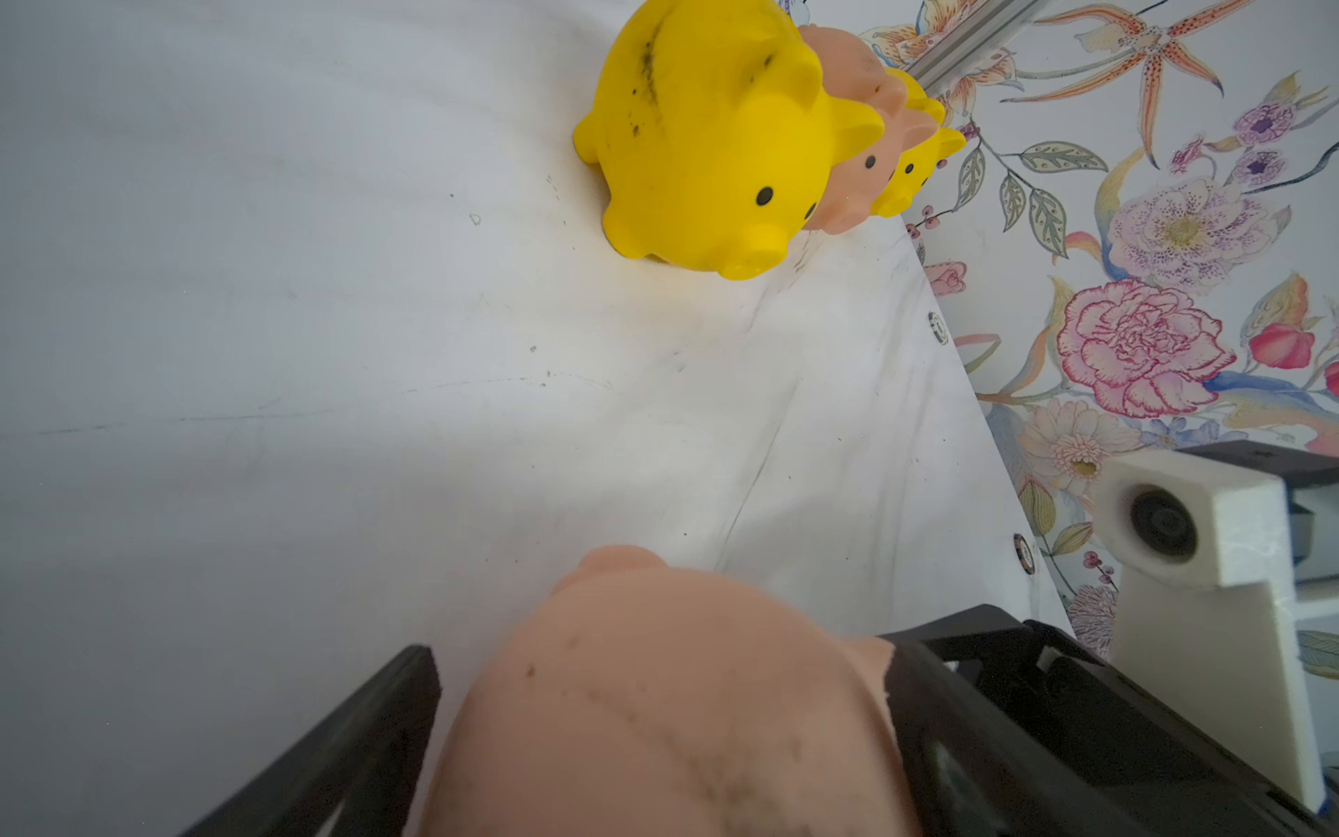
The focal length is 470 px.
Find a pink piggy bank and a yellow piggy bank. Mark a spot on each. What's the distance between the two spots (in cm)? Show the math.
Pink piggy bank: pixel (858, 79), depth ≈ 25.9 cm
Yellow piggy bank: pixel (713, 132), depth ≈ 17.0 cm
Difference in the image plane ≈ 11.7 cm
Depth difference = 25.9 − 17.0 = 8.9 cm
Distance = √(difference in the image plane² + depth difference²) = √(11.7² + 8.9²) = 14.7 cm
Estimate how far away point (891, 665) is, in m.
0.095
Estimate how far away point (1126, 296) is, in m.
0.539
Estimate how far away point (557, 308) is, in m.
0.192
